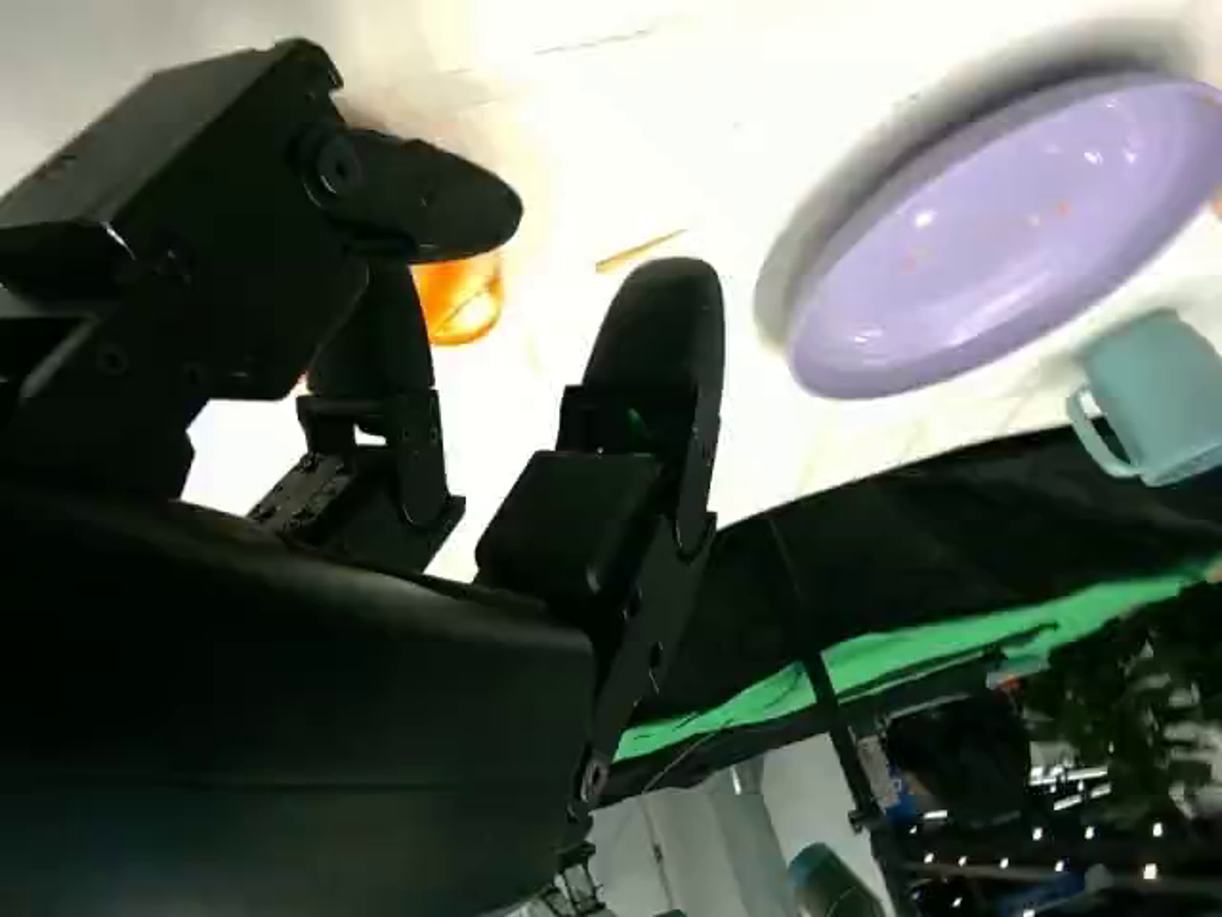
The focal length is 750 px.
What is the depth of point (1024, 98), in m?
0.255
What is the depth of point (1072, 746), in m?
3.612
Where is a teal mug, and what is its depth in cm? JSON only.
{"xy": [1158, 404], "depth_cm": 46.8}
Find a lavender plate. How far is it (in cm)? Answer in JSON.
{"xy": [991, 249], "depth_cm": 35.0}
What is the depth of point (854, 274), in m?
0.332
